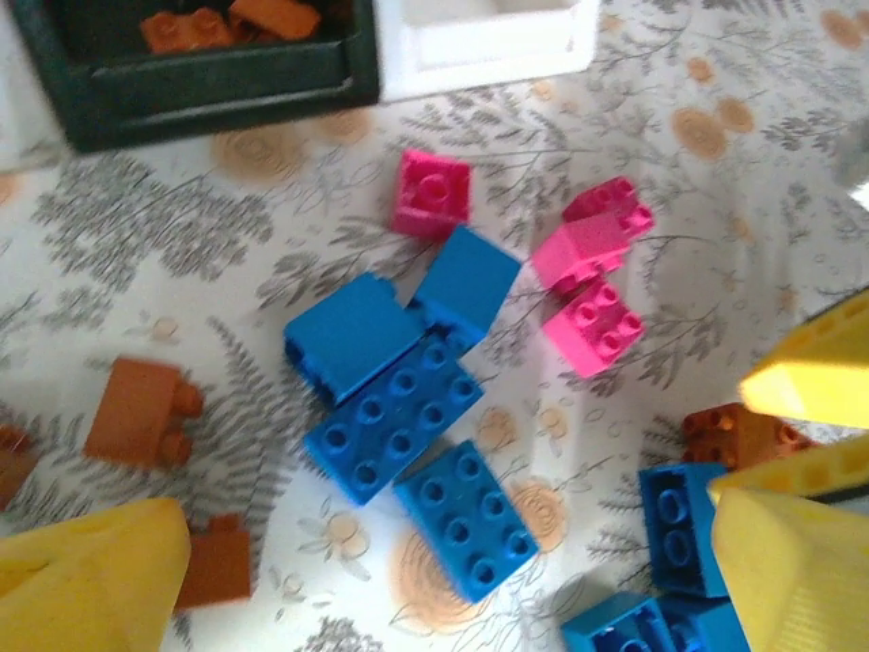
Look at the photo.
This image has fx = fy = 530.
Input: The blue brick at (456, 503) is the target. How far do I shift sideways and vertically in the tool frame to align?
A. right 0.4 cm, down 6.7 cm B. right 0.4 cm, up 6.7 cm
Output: A.
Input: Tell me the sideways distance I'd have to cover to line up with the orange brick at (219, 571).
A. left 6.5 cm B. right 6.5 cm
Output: A.
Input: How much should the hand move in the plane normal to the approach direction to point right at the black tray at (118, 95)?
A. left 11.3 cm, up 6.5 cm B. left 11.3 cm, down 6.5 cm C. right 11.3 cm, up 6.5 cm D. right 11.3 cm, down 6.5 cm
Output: A.
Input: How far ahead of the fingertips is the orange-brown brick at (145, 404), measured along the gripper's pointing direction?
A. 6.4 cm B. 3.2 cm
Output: A.
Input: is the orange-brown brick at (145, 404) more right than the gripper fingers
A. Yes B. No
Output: B.
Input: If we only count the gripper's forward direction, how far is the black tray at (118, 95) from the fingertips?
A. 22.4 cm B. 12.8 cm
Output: B.
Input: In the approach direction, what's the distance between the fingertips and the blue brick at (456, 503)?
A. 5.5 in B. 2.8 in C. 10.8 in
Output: B.
